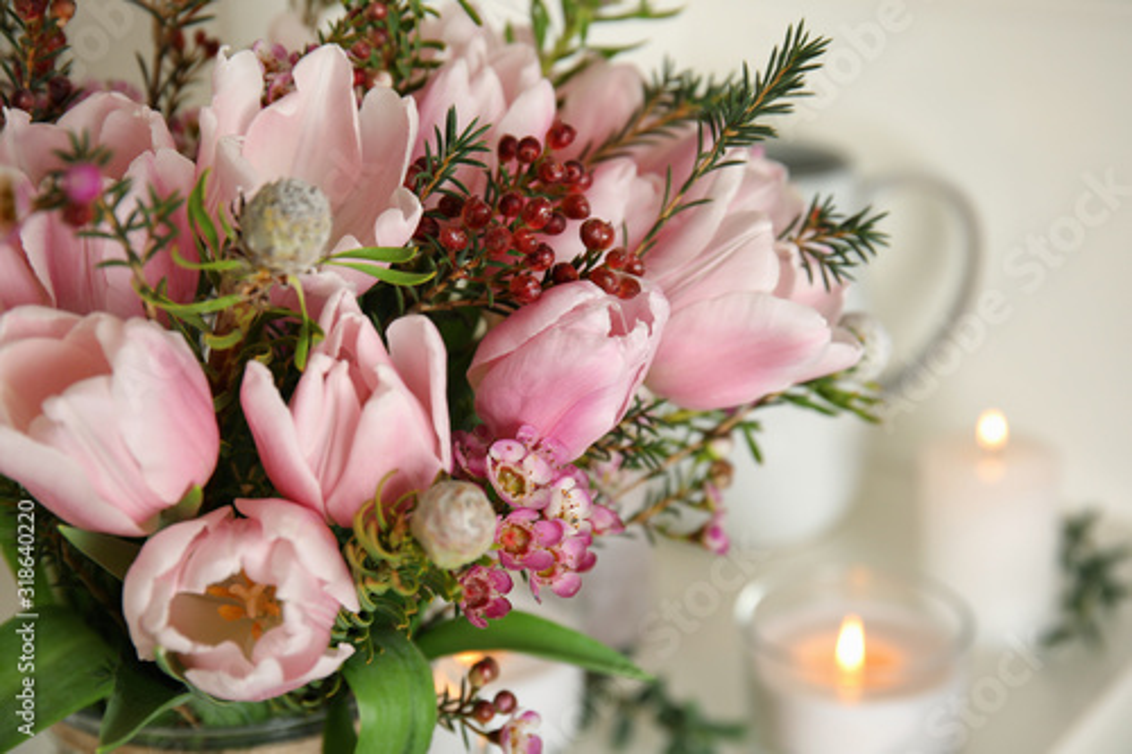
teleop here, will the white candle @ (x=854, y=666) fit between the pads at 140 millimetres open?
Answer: yes
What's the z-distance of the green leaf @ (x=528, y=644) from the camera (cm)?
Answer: 45.5 centimetres
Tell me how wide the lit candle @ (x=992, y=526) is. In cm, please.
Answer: 5.5 centimetres
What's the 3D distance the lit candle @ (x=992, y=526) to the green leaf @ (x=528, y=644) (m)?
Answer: 0.348 metres
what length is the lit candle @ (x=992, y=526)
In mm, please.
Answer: 92 millimetres
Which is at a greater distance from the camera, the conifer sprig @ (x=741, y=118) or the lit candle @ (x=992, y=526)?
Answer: the lit candle
